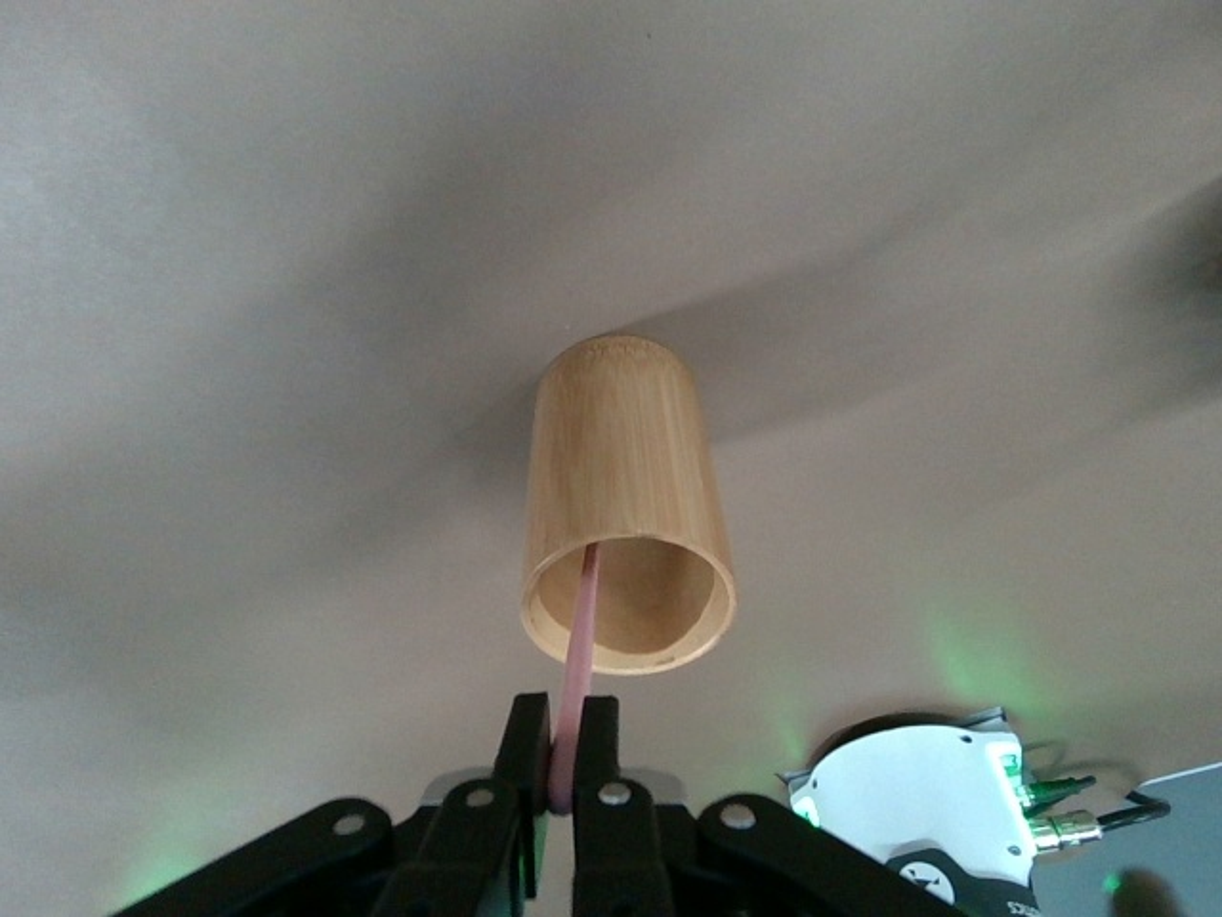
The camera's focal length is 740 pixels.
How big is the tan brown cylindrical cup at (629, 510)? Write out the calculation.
True size ≈ 14.7 cm
Endpoints: (629, 337), (629, 673)
Size in the image = 673 − 337 = 336 px
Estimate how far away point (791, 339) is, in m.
0.346
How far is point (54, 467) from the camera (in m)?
0.378
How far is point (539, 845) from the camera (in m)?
0.133
